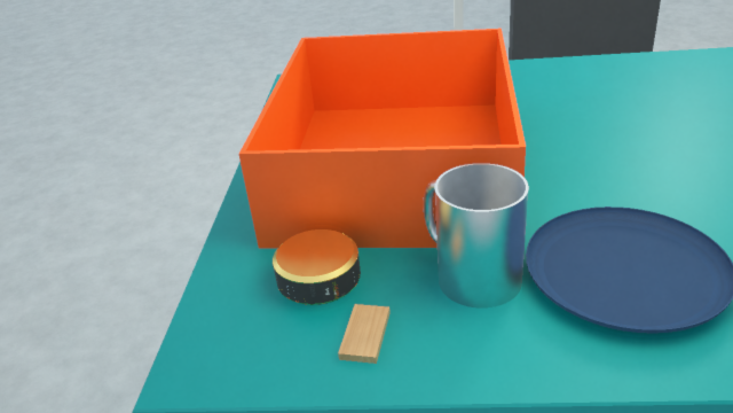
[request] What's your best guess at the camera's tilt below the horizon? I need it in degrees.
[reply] 33 deg.
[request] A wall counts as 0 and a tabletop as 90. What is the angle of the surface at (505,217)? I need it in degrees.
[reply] 0 deg.
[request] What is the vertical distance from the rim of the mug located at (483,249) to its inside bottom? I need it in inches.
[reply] 4.2 inches.
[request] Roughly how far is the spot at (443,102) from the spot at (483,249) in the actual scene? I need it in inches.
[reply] 17.3 inches.
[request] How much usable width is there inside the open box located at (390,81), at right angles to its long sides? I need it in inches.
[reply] 10.6 inches.
